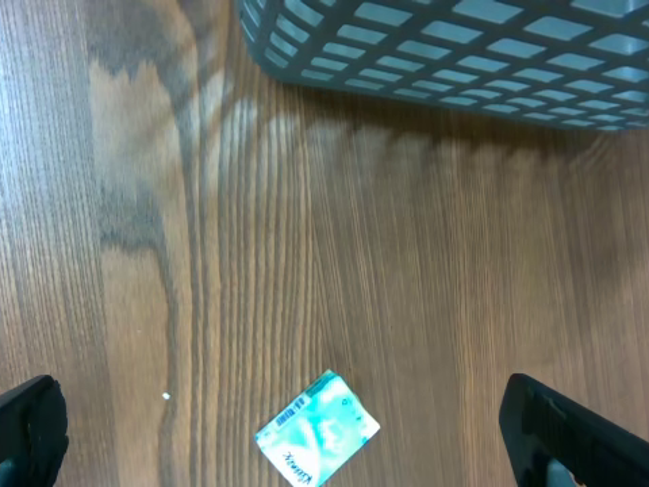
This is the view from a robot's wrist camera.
### Of the two, the little green-and-white packet at column 317, row 429 and the grey basket at column 459, row 56, which is closest to the camera? Answer in JSON.
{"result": "grey basket"}

### Between the point at column 254, row 168 and the point at column 556, row 190, what's closest to the camera? Answer in JSON.
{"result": "point at column 254, row 168"}

### Tell me how much more distant the point at column 529, row 145 is than the point at column 81, row 64. [centimeters] Answer in JSON.
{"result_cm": 12.8}

### Give me the difference in range between the point at column 591, row 284 and the point at column 571, row 467, the first being farther. [centimeters] Answer in JSON.
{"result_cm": 35.3}

### What's the distance between the point at column 571, row 467 and the grey basket at column 459, row 56, in centimeters? Answer in JSON.
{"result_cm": 20.6}

### How far would I have to move to get from the point at column 81, row 64 to the little green-and-white packet at column 317, row 429 in a straight line, in centimeters? Answer in JSON.
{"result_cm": 29.8}

### How far away does the point at column 575, row 25 sit from the point where this was shot, in centimeters? Answer in JSON.
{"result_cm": 19.1}

### What is the direct line distance between the point at column 556, row 190 and the point at column 254, row 168, in centimeters? Answer in JSON.
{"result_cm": 27.9}

